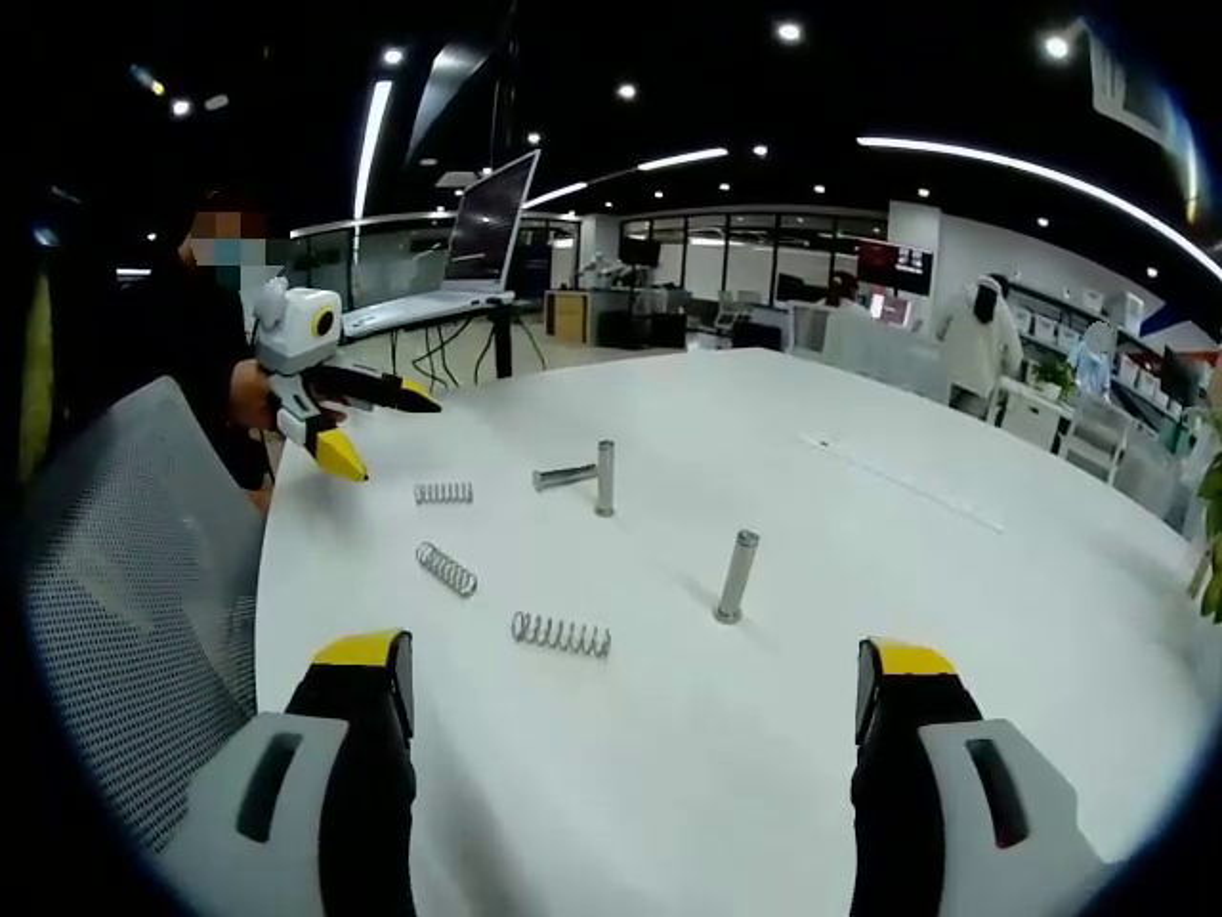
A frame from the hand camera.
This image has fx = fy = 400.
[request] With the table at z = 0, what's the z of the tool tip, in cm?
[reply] 6.1
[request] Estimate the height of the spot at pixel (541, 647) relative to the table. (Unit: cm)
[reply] 0.0
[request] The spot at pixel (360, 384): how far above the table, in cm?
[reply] 9.2
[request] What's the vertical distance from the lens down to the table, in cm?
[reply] 17.2
